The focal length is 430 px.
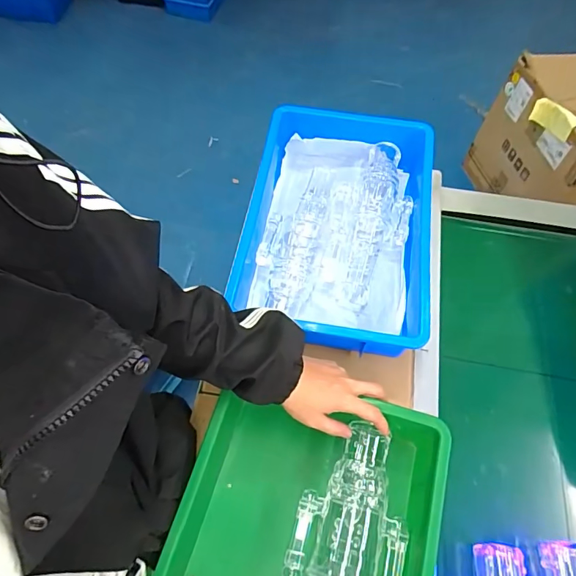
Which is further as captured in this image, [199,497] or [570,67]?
[570,67]

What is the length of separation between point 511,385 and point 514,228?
335 millimetres

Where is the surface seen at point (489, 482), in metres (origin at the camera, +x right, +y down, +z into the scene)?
(0.272, 0.262, 0.586)

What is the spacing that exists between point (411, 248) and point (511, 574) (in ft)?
1.431

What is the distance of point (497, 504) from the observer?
0.575 m

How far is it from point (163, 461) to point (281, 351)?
19.2 centimetres

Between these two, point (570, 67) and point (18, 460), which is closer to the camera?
point (18, 460)

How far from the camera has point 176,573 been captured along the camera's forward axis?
1.695ft

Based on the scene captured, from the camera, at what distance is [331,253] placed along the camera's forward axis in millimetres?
684

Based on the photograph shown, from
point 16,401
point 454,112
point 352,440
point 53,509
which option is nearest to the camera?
point 16,401

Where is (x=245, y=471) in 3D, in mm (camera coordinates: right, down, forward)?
(-57, 245, 579)

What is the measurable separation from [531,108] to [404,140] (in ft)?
1.931

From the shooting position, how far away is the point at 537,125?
110.0 centimetres

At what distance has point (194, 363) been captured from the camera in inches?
18.02

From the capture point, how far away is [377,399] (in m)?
0.526

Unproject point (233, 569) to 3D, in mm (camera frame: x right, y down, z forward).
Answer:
(-66, 339, 524)

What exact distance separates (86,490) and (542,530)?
1.858ft

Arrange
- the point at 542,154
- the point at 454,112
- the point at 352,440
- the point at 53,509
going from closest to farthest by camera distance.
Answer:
the point at 53,509 → the point at 352,440 → the point at 542,154 → the point at 454,112

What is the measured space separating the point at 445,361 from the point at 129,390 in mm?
546

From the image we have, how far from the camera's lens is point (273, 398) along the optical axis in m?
0.490

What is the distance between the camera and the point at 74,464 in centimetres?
22.7

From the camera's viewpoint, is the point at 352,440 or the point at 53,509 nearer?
the point at 53,509

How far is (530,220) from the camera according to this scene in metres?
0.833
